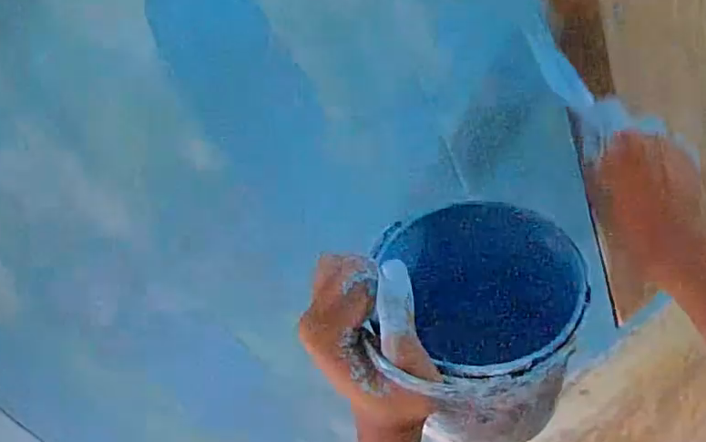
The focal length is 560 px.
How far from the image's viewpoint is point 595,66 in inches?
20.61

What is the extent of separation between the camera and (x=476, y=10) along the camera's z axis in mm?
447

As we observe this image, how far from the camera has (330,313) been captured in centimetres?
35.2

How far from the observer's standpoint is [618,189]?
0.367 m

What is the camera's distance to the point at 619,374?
33.54 inches

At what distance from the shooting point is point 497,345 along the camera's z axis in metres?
0.437

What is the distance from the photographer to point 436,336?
0.437m

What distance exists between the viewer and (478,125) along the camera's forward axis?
0.502m

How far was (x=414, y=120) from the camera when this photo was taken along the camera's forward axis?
0.483m
